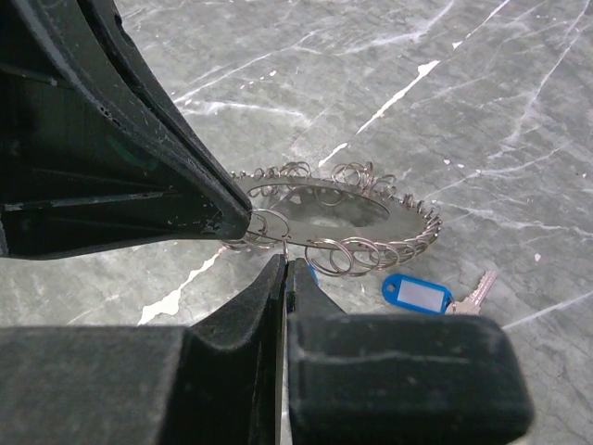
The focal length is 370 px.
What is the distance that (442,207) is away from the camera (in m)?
0.272

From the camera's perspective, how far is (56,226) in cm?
11.9

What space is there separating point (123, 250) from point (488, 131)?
30.9 centimetres

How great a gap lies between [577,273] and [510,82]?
0.161 meters

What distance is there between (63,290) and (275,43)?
0.286 metres

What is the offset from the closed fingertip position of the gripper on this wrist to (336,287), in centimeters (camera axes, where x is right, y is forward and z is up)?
(2.7, 11.3, -3.2)

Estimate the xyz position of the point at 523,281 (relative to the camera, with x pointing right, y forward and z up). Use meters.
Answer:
(0.151, 0.248, -0.042)

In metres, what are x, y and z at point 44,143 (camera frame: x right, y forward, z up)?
(-0.072, 0.100, 0.021)

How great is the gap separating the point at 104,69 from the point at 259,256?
19.9cm

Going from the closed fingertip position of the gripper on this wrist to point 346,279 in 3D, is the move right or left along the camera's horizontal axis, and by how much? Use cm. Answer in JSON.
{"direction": "right", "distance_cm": 3.4}

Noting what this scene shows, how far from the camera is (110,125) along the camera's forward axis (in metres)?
0.101

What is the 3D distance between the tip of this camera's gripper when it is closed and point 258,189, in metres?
0.151

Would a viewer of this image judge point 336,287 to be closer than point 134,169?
No

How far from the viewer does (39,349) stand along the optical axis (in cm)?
3.2

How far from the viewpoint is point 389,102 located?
309 mm

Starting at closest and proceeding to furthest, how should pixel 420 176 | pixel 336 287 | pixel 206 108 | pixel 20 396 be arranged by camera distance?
1. pixel 20 396
2. pixel 336 287
3. pixel 420 176
4. pixel 206 108

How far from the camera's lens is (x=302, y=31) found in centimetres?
34.7

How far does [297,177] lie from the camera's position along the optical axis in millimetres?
289

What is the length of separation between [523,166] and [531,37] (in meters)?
0.127

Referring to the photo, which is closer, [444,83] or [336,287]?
[336,287]

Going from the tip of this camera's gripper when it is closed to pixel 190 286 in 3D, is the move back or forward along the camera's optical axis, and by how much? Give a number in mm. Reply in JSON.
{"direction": "forward", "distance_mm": 127}

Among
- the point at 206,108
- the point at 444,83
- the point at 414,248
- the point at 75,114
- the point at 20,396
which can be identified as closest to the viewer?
the point at 20,396

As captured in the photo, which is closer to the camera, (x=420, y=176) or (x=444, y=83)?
(x=420, y=176)

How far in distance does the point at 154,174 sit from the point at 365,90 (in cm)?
24.4

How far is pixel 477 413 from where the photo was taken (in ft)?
0.096

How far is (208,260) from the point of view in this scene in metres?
0.282

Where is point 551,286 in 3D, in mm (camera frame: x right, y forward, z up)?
(168, 244, -45)
